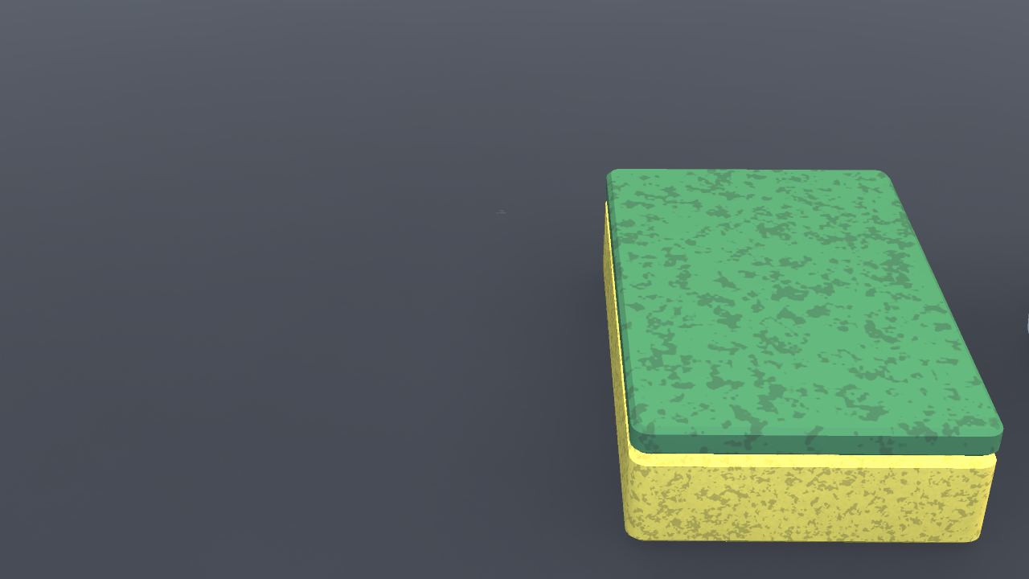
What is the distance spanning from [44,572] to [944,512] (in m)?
0.16

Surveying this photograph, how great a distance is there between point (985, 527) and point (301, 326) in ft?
0.50

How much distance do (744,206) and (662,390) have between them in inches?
2.90

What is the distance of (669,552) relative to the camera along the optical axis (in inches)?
10.42

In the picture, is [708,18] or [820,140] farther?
[708,18]

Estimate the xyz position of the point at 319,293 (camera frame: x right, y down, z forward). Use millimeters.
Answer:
(-46, 1, 341)

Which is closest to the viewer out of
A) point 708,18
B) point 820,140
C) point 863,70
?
point 820,140

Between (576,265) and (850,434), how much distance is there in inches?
4.45

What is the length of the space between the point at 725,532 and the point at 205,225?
168 millimetres

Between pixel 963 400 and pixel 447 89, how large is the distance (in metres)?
0.22

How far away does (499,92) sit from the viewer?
0.44m

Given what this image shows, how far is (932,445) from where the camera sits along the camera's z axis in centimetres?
25.3

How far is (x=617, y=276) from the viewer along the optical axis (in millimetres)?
297

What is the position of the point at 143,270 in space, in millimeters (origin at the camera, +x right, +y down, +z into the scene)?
(-89, -5, 349)

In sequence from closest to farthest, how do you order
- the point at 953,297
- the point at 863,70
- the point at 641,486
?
the point at 641,486 < the point at 953,297 < the point at 863,70

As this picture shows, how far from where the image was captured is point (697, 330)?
0.913ft

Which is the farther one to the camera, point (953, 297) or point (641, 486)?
point (953, 297)

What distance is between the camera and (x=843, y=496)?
25.9 centimetres

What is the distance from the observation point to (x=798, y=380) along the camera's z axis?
10.39 inches

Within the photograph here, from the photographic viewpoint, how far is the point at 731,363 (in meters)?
0.27

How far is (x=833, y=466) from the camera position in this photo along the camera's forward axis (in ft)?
0.84

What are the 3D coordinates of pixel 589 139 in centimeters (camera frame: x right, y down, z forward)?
(2.1, -4.2, 41.1)
